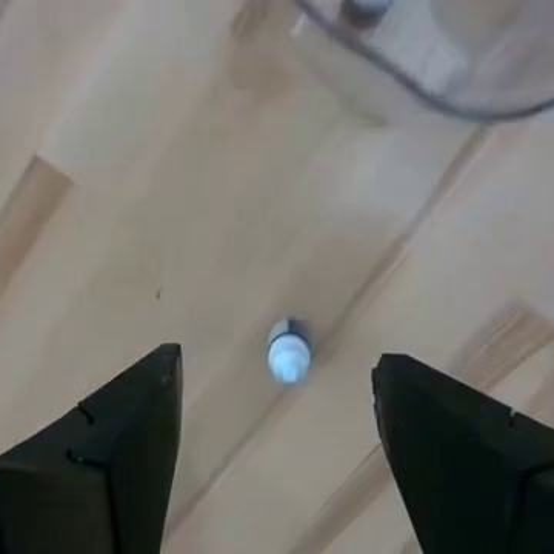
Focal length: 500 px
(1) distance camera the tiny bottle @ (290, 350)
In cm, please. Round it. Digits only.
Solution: 22
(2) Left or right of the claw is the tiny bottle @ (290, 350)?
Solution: right
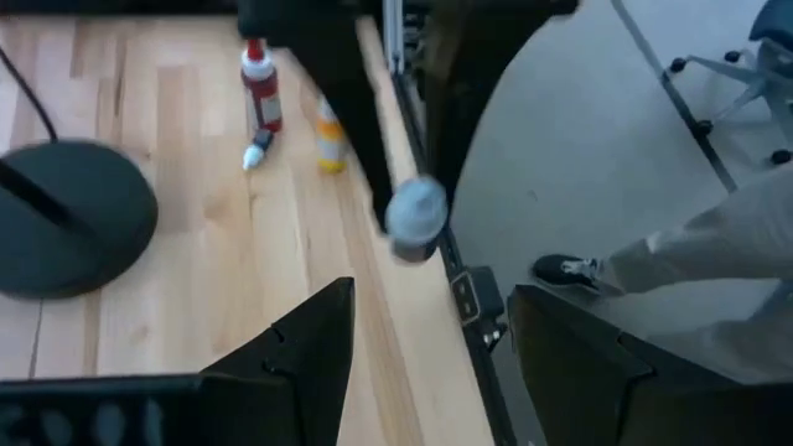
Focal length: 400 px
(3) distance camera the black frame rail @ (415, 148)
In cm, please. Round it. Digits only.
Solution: 48
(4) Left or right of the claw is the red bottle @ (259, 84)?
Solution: left
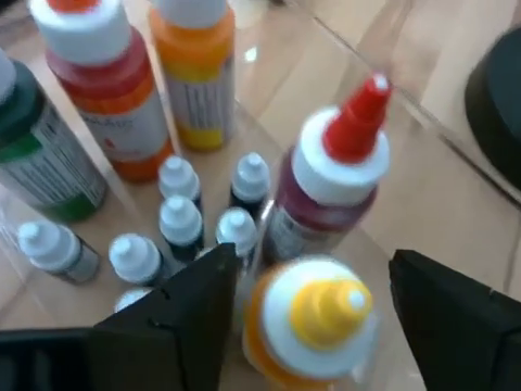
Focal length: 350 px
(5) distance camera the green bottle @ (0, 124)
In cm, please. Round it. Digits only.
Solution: 11
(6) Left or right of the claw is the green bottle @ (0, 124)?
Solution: left
